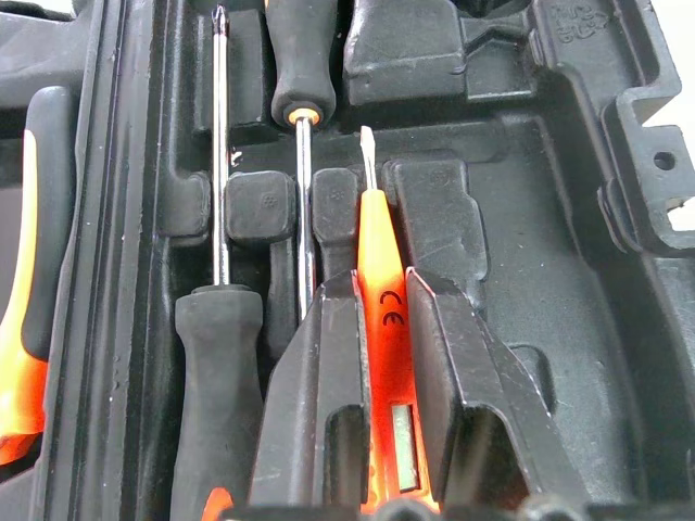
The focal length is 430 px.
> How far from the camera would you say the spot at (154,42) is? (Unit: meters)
Roughly 0.127 m from the viewpoint.
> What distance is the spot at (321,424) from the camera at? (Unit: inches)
About 2.3 in from the camera.
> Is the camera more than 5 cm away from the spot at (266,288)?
yes
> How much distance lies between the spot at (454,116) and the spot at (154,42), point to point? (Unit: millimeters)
My estimate is 92 mm.
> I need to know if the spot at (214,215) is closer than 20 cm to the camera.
yes
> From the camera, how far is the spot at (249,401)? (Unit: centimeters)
Depth: 9.9 cm.
